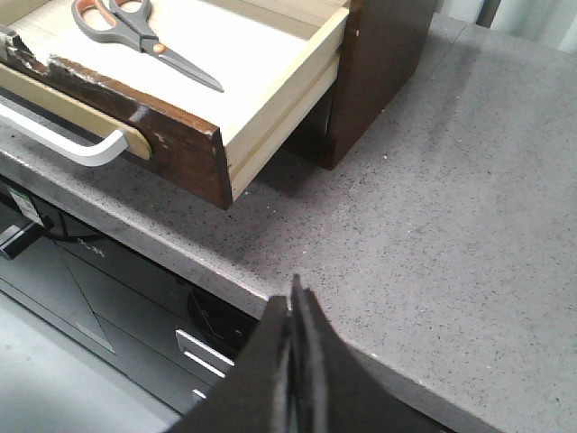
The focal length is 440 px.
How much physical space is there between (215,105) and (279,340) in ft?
1.043

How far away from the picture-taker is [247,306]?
41.4 cm

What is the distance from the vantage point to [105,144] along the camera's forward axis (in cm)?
30.7

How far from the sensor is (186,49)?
42.5 cm

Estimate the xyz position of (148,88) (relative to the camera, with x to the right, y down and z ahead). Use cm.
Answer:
(-12.0, -10.2, 38.9)

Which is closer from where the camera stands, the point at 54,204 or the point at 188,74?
the point at 188,74

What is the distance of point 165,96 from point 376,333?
0.878 feet

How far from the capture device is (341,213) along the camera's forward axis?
451mm

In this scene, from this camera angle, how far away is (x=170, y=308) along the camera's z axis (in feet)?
1.887

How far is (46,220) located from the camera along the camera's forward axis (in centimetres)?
59.8

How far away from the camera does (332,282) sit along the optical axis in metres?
0.397

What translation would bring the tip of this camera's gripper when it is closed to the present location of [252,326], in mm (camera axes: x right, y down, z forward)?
(-39, 98, 363)

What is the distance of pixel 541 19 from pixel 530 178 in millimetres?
348

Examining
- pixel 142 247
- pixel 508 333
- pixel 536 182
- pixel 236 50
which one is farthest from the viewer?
pixel 536 182

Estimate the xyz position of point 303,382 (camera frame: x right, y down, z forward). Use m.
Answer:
(0.003, 0.033, 0.083)

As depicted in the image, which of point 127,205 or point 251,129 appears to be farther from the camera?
point 127,205

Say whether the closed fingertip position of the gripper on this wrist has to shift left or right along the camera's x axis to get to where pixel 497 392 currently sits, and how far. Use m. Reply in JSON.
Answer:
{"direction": "right", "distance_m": 0.158}

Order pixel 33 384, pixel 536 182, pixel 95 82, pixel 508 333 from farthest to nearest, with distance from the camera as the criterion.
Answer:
pixel 33 384
pixel 536 182
pixel 508 333
pixel 95 82

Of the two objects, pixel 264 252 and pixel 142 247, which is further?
pixel 142 247

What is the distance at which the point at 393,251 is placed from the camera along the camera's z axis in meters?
0.424

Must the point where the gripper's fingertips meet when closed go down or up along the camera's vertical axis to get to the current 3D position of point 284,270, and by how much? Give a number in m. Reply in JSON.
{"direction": "down", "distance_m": 0.026}

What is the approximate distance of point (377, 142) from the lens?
1.730 feet

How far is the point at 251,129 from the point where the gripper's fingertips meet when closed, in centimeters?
20.6

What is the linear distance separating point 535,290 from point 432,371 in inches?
5.33

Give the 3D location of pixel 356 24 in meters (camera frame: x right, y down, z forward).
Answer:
(0.058, -0.149, 0.368)

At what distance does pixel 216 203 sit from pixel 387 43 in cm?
26.0
